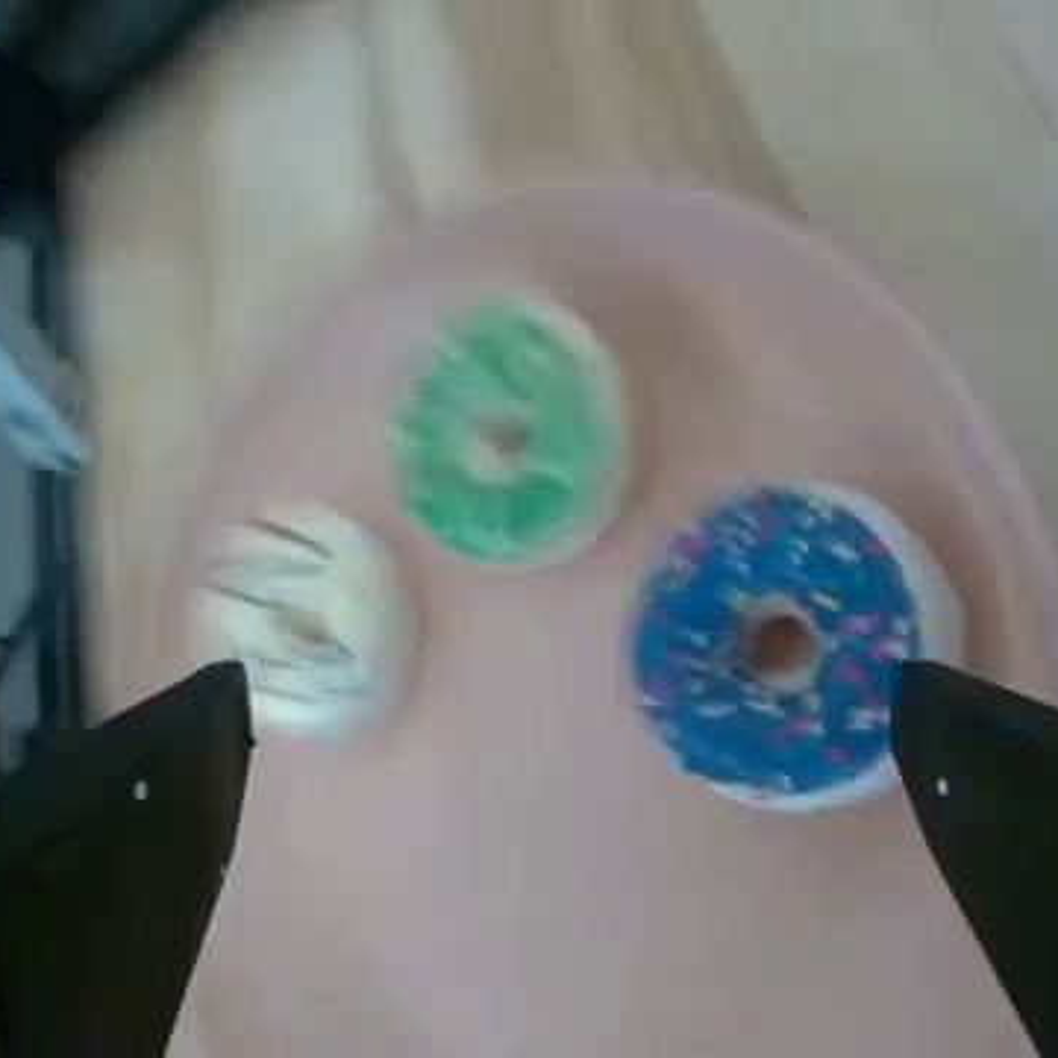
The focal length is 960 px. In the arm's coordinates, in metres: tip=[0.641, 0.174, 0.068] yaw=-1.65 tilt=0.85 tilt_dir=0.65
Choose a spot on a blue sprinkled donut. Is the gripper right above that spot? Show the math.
Blue sprinkled donut: at (794, 598)
Spot straight below the gripper: (734, 714)
Offset right in the image ≈ 0.010 m
Offset up in the image ≈ 0.017 m
Image right, in the arm's axes = (cos(yaw), sin(yaw)) = (cos(-1.65), sin(-1.65)) = (-0.079, -0.997)
Image up, in the arm's axes = (-sin(yaw), cos(yaw)) = (0.997, -0.079)
Move = offset right * image right + offset up * image up = 0.010 * (-0.079, -0.997) + 0.017 * (0.997, -0.079) = (0.016, -0.011) m
New position = tip + move = (0.641, 0.174) + (0.016, -0.011) = (0.657, 0.163) m
Length of the move = sqrt(0.016^2 + (-0.011)^2) = 0.019 m
Lined up (within 0.02 m)? 0.019 < 0.02, so yes
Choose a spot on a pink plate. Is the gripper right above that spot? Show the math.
Pink plate: at (509, 894)
Spot straight below the gripper: (734, 714)
Offset right in the image ≈ -0.055 m
Offset up in the image ≈ -0.030 m
Image right, in the arm's axes = (cos(yaw), sin(yaw)) = (cos(-1.65), sin(-1.65)) = (-0.079, -0.997)
Image up, in the arm's axes = (-sin(yaw), cos(yaw)) = (0.997, -0.079)
Move = offset right * image right + offset up * image up = -0.055 * (-0.079, -0.997) + (-0.030) * (0.997, -0.079) = (-0.026, 0.057) m
New position = tip + move = (0.641, 0.174) + (-0.026, 0.057) = (0.615, 0.231) m
Length of the move = sqrt((-0.026)^2 + 0.057^2) = 0.063 m
Lined up (within 0.02 m)? 0.063 >= 0.02, so no
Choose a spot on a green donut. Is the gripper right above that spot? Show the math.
Green donut: at (509, 427)
Spot straight below the gripper: (734, 714)
Offset right in the image ≈ -0.039 m
Offset up in the image ≈ 0.053 m
Image right, in the arm's axes = (cos(yaw), sin(yaw)) = (cos(-1.65), sin(-1.65)) = (-0.079, -0.997)
Image up, in the arm's axes = (-sin(yaw), cos(yaw)) = (0.997, -0.079)
Move = offset right * image right + offset up * image up = -0.039 * (-0.079, -0.997) + 0.053 * (0.997, -0.079) = (0.056, 0.035) m
New position = tip + move = (0.641, 0.174) + (0.056, 0.035) = (0.697, 0.209) m
Length of the move = sqrt(0.056^2 + 0.035^2) = 0.066 m
Lined up (within 0.02 m)? 0.066 >= 0.02, so no
